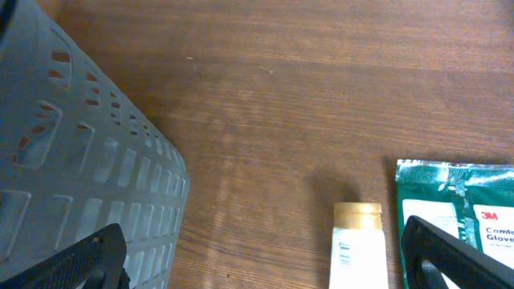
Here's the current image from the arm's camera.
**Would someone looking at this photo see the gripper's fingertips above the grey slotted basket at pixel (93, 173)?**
No

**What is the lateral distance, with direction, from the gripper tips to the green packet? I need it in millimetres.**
right: 217

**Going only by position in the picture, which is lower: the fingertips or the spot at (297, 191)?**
The fingertips

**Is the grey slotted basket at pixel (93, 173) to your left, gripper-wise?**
Yes

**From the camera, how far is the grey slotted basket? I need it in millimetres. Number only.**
148

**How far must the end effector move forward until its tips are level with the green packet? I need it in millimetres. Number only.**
156

